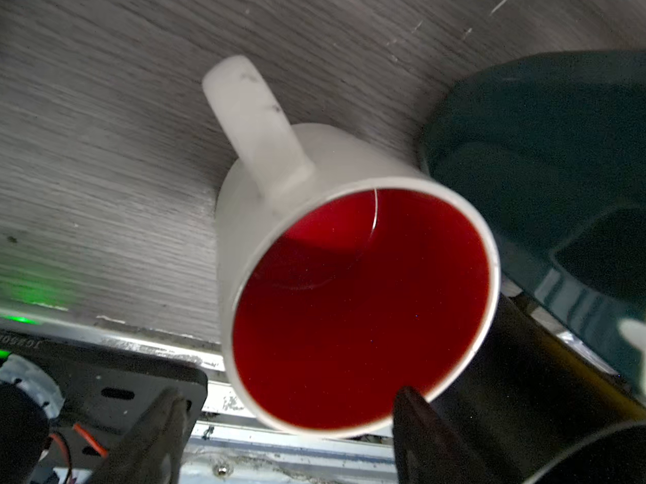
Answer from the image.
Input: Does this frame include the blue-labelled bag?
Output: nope
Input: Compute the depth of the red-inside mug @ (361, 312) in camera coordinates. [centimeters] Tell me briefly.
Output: The estimated depth of the red-inside mug @ (361, 312) from the camera is 16 centimeters.
